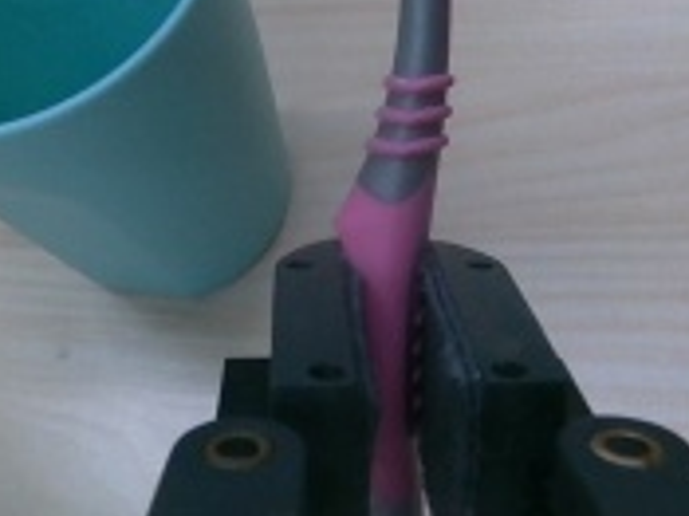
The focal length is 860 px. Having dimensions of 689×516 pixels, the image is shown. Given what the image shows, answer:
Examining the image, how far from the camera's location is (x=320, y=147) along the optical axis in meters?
0.26

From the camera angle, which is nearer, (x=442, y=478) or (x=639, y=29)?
(x=442, y=478)

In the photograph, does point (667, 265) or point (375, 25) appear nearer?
point (667, 265)

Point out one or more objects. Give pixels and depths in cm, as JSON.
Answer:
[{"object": "mug", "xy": [57, 61], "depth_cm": 24.0}, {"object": "toothbrush", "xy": [391, 214], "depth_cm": 9.5}]

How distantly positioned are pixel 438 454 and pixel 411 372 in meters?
0.01

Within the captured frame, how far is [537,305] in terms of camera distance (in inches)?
9.10

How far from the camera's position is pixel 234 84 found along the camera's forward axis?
0.19 meters

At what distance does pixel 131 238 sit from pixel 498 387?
14.4cm

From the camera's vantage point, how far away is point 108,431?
0.24 meters

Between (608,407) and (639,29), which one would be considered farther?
(639,29)

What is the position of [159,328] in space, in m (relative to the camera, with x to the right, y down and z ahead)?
(-0.054, 0.021, 0.246)

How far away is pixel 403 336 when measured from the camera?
0.10 meters

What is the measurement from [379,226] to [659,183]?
16.8cm

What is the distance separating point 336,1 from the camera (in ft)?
0.95

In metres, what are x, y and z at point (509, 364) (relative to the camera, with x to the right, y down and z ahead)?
(0.015, 0.010, 0.080)

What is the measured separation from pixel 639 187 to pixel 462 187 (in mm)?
49

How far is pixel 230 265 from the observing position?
0.784 ft

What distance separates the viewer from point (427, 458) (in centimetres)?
9.4
